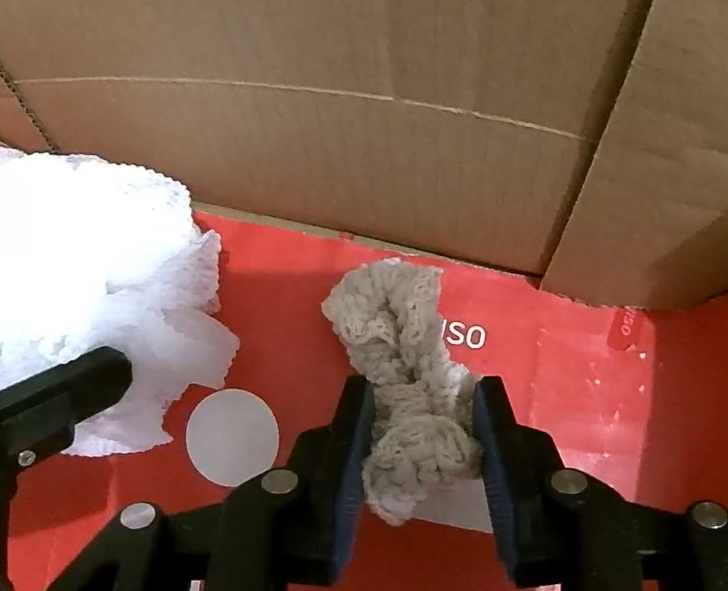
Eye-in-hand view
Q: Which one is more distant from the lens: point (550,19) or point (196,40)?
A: point (196,40)
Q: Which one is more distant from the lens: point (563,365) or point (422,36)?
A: point (563,365)
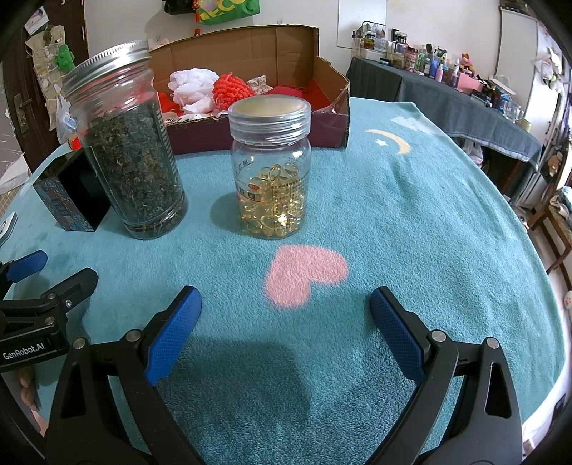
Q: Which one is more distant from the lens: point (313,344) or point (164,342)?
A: point (313,344)
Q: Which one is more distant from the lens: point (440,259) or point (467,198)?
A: point (467,198)
